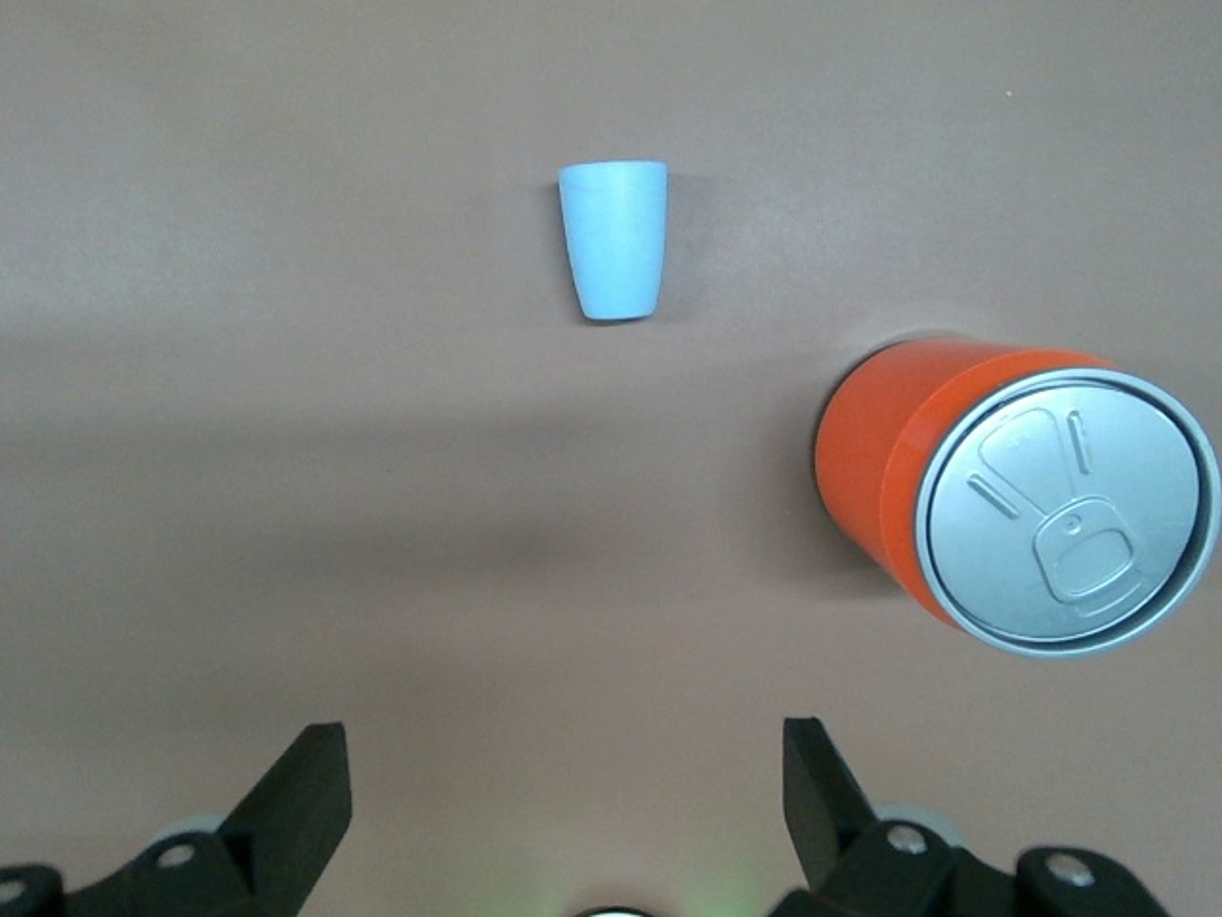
est. length of the cup (inches) = 4.3
the cup width, estimated (inches) = 2.9
greater camera distance (the cup, the can) = cup
